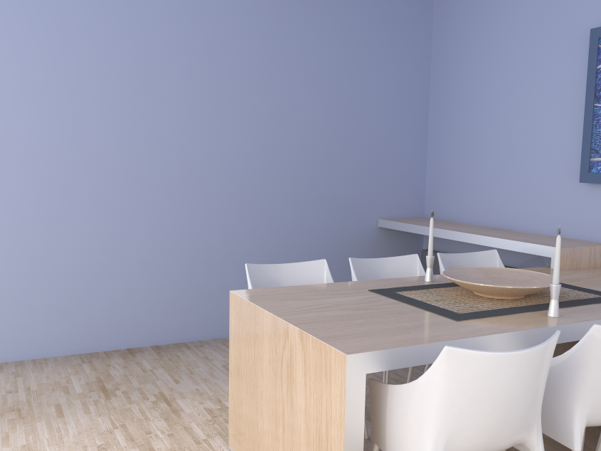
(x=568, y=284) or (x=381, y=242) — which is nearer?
(x=568, y=284)

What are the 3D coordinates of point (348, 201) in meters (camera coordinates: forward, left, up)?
(4.93, -0.38, 0.19)

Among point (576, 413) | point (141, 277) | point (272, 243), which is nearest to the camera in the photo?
point (576, 413)

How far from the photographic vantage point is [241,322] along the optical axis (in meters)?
2.61

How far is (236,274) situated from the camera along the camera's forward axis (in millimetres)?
4576

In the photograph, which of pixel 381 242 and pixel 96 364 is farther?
pixel 381 242

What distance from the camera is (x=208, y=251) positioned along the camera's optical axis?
446 centimetres

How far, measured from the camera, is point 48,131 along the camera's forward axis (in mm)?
3936

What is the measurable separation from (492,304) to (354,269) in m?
0.89

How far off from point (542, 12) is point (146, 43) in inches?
102

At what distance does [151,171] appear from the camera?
4233 millimetres

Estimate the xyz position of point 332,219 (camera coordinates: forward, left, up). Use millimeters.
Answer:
(4884, -248, 46)

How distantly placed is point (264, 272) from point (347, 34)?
2.44 metres

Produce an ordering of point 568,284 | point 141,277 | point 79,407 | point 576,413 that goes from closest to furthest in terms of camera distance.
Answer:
1. point 576,413
2. point 568,284
3. point 79,407
4. point 141,277

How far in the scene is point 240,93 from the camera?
14.6 ft

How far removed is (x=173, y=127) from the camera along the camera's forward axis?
14.0ft

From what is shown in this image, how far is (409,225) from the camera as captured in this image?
4.70m

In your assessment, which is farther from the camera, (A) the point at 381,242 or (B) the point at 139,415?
(A) the point at 381,242

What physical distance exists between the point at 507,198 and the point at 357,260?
1645mm

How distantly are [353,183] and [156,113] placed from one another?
160 cm

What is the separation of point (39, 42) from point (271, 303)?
8.03 feet

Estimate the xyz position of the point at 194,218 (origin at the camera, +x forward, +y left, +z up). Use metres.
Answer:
(4.40, 0.73, 0.05)

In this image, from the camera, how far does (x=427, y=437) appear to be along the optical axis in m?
1.77
